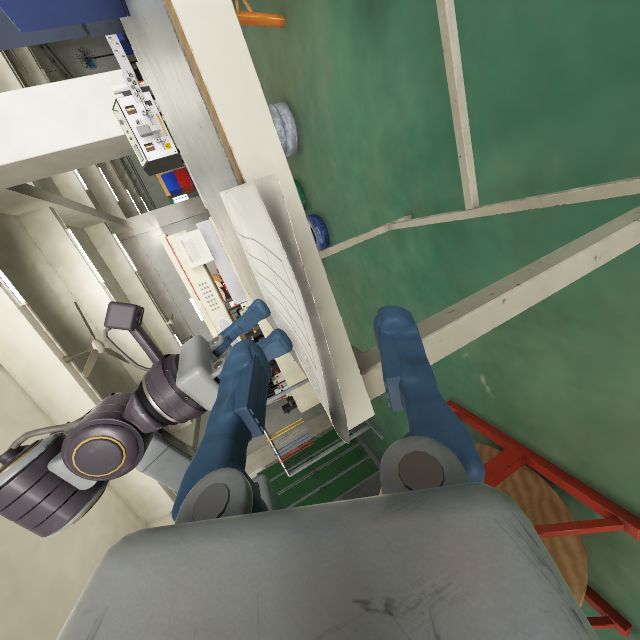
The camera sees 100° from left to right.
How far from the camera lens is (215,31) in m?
0.12

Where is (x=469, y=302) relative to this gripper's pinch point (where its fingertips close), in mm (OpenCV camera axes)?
(139, -27, 123)

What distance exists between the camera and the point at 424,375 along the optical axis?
0.267ft

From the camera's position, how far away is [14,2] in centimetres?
26.2

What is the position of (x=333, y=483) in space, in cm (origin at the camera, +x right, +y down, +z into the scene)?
(19.5, 236.5, 382.9)

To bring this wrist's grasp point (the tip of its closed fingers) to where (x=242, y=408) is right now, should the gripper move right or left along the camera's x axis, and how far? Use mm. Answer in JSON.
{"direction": "left", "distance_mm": 26}

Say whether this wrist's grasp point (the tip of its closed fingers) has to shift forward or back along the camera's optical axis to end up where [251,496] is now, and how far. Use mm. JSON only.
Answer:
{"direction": "back", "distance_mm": 57}

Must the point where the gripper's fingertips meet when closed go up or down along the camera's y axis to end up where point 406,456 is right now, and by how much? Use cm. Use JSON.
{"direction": "down", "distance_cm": 2.0}

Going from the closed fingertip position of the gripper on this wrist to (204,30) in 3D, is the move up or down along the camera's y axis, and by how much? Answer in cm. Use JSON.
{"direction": "up", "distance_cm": 14.2}

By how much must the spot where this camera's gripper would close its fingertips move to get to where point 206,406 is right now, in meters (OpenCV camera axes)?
(-0.105, 0.069, 0.122)

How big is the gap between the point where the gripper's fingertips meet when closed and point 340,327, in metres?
0.06

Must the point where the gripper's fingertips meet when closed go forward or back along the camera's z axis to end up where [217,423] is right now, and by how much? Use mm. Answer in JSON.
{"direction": "back", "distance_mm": 34}

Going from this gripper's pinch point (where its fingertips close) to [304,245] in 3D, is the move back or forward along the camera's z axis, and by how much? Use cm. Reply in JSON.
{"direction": "forward", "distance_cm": 3.4}

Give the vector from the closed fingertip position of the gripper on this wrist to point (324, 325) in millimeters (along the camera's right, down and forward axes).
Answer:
(3, -8, 51)

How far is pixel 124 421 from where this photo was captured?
236mm

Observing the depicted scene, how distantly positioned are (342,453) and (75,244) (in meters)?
6.58

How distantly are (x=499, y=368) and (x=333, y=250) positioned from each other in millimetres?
800

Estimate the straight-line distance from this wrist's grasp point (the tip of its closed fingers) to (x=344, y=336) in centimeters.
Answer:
6.0

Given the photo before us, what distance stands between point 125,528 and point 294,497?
2.72 m

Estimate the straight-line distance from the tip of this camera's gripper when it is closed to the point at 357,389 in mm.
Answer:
86
